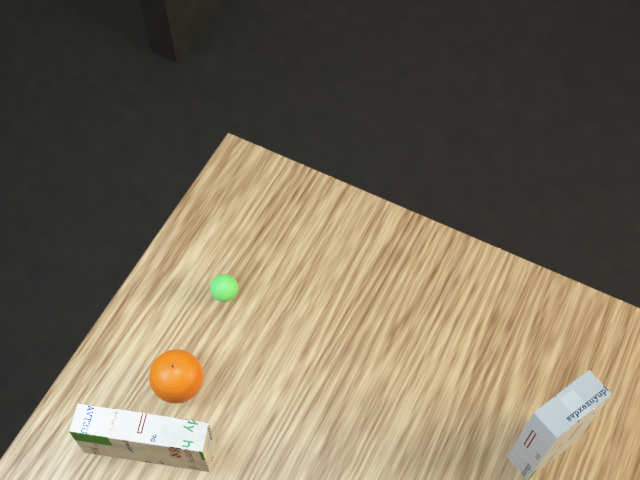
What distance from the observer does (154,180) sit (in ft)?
8.14

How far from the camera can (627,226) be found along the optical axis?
240.8 cm

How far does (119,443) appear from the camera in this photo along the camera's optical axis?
45.16 inches

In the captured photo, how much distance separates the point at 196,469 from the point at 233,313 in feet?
0.74

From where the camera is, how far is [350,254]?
4.461ft

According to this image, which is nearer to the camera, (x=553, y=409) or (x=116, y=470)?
(x=553, y=409)

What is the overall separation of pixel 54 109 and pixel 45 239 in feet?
1.38

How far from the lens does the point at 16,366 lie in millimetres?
2215

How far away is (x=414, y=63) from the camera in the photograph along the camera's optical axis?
2681 millimetres

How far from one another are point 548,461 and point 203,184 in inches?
25.29

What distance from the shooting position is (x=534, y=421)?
107.0cm

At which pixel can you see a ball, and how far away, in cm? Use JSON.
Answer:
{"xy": [224, 287], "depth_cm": 129.0}

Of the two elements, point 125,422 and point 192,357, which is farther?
point 192,357

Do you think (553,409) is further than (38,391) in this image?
No

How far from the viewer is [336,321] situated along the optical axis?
130.6 centimetres

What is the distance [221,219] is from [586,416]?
0.60 metres

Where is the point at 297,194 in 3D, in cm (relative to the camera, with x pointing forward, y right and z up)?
(141.2, -3.4, 6.9)

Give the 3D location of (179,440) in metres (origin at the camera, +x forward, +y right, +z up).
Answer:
(1.131, -0.171, -0.245)
